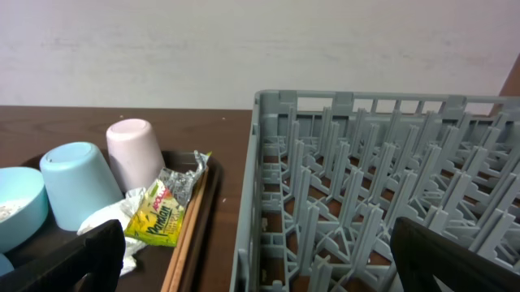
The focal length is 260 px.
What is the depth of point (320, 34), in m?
0.53
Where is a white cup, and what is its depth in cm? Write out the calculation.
Pixel: (134, 150)
Endpoints: (123, 120), (144, 186)
Size in the image = sqrt((144 - 123)^2 + (186 - 120)^2) = 69 px
Actual size: about 9.4 cm
Depth = focal length * actual size / size in the image = 260 * 9.4 / 69 = 35.4 cm
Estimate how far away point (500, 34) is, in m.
0.53
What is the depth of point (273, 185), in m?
0.37
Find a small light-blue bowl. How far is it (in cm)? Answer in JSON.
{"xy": [22, 186], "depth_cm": 33.5}
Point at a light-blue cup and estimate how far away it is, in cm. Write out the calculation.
Pixel: (82, 187)
Endpoints: (58, 147), (92, 214)
Size in the image = sqrt((92 - 58)^2 + (214 - 147)^2) = 75 px
Actual size: about 8.4 cm
Depth = focal length * actual size / size in the image = 260 * 8.4 / 75 = 29.1 cm
